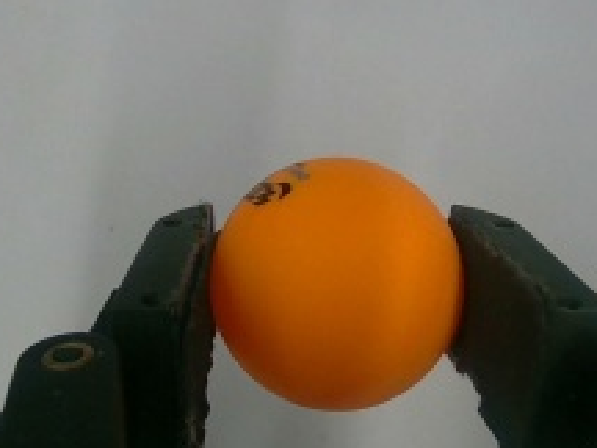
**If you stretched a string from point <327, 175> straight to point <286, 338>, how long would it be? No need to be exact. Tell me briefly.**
1 in or so.

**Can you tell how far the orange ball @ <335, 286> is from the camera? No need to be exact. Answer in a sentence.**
The orange ball @ <335, 286> sits about 3 in away.

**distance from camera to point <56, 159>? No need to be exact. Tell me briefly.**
9 in.

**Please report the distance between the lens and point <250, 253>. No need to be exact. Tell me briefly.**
Somewhere near 3 in.

